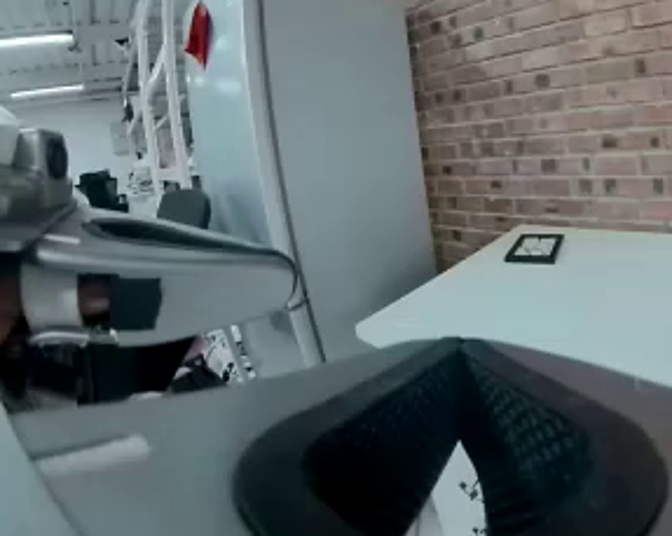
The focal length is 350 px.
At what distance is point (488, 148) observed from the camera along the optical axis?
908 millimetres

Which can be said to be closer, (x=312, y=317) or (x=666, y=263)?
(x=666, y=263)

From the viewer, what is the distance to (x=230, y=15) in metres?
0.696

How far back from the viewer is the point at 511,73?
0.753 m

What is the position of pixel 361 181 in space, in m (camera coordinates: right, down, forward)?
(0.062, -0.228, 0.938)

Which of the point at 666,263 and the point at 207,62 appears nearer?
the point at 666,263

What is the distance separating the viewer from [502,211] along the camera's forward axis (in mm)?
954

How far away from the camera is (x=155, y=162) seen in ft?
6.232

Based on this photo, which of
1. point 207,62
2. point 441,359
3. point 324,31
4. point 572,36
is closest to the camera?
point 441,359

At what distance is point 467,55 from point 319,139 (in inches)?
19.71

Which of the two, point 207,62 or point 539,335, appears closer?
point 539,335

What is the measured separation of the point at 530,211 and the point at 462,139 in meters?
0.310

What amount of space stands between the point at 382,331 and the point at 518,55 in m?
0.759

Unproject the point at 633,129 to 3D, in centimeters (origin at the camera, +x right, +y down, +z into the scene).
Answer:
(65.2, -28.3, 55.8)

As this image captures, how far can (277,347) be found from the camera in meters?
1.079

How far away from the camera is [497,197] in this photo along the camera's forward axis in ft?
3.110

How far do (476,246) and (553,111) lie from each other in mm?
511

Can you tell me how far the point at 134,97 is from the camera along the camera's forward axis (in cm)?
247.5

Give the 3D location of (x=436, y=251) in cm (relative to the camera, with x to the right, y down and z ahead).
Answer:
(35.4, -5.1, 125.1)

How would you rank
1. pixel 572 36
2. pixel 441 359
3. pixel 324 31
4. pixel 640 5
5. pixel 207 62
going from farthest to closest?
pixel 207 62 > pixel 324 31 > pixel 572 36 > pixel 640 5 > pixel 441 359

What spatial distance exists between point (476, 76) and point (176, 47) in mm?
1062

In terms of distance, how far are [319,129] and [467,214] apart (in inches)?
21.37

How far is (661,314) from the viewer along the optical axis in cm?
38.4
